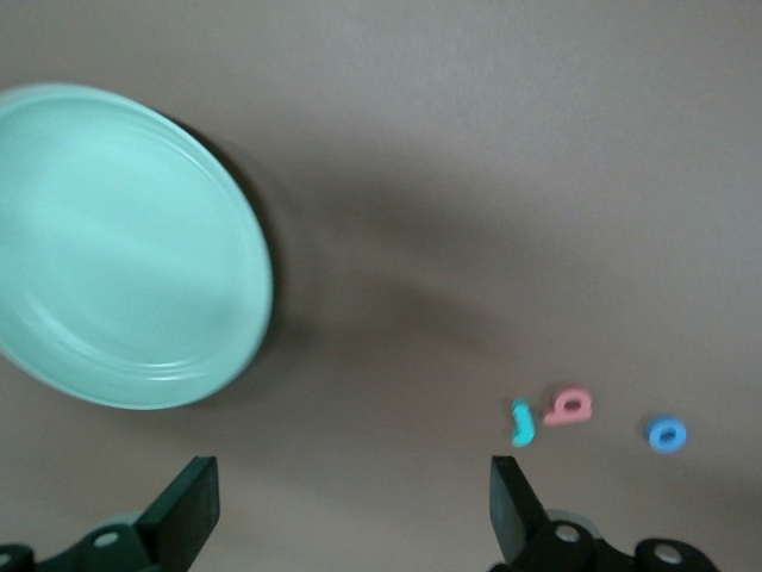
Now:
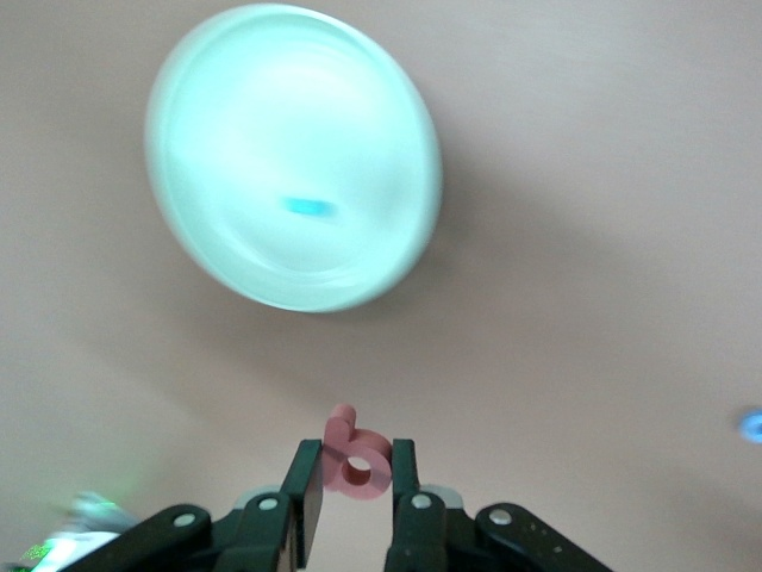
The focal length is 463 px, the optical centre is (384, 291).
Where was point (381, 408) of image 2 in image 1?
[285, 488]
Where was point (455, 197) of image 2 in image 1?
[305, 260]
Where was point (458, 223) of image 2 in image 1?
[315, 286]
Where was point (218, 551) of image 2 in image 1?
on the gripper
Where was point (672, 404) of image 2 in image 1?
[575, 429]
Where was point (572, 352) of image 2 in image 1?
[464, 396]
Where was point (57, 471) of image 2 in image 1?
out of view
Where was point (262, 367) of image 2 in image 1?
[148, 470]
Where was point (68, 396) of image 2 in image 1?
out of view
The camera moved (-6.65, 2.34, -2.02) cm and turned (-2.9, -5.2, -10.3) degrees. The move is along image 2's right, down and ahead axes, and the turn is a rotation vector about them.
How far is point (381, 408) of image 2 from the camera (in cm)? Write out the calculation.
In image 1: (285, 488)
Lens distortion: small
Without the rotation = (285, 488) rotated by (2.9, 5.2, 10.3) degrees = (299, 441)
Disparity in x = 299 - 381 = -82 px
Pixels from centre = 299 - 384 = -85 px
Depth = (focal length * move right - pixels from centre * move ahead) / disparity = (463 * (-6.65) - (-85) * (-2.02)) / (-82) = (-3078.95 - 171.7) / (-82) = -3250.65 / (-82) = 39.6 cm
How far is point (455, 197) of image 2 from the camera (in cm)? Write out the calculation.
In image 1: (305, 260)
Lens distortion: small
Without the rotation = (305, 260) rotated by (2.9, 5.2, 10.3) degrees = (356, 227)
Disparity in x = 356 - 455 = -99 px
Pixels from centre = 356 - 384 = -28 px
Depth = (focal length * move right - pixels from centre * move ahead) / disparity = (463 * (-6.65) - (-28) * (-2.02)) / (-99) = (-3078.95 - 56.56) / (-99) = -3135.51 / (-99) = 31.7 cm
